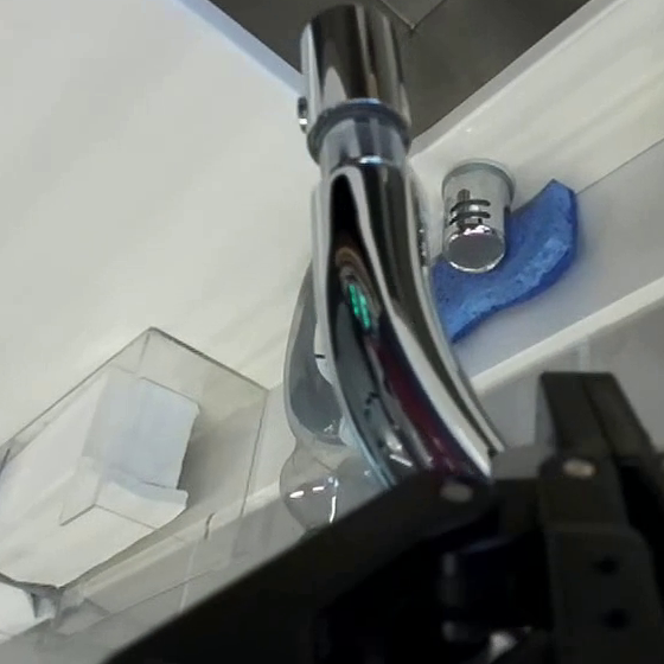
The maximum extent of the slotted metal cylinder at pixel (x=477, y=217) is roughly 0.070 metres.
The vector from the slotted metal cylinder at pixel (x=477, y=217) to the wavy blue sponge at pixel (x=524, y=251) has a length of 0.035 metres.
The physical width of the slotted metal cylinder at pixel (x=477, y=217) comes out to 0.039 metres.
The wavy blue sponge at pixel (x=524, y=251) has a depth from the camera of 0.521 metres.
